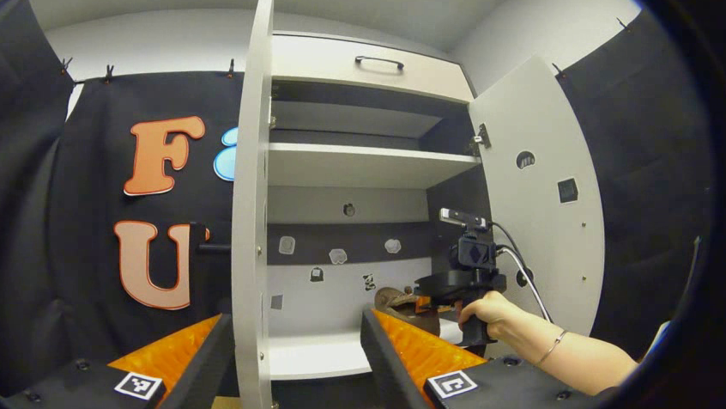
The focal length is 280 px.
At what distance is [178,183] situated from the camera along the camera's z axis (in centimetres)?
72.6

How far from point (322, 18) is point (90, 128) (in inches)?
79.46

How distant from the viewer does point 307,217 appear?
745 mm

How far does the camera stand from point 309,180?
0.691 meters

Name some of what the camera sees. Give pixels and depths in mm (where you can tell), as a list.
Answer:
- dark handle [378, 62]: 582 mm
- shoe [401, 301]

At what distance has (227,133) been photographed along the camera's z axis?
83.4 centimetres

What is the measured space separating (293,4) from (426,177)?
2.034 m

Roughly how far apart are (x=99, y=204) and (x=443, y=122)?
1.132 metres

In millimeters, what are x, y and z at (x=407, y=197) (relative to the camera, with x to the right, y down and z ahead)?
(141, -25, 864)

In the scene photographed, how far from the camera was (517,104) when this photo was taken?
48.9 centimetres

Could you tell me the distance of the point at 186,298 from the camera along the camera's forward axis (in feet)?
2.234

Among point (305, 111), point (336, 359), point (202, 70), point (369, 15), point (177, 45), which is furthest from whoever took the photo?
point (369, 15)

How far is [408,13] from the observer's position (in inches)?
68.34

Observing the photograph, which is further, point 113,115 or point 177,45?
point 177,45

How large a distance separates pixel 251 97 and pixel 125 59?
7.095 ft

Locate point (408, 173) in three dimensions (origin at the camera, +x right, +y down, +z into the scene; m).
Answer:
(0.116, -0.087, 0.686)

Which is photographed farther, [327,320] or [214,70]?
[214,70]

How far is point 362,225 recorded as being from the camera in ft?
2.617
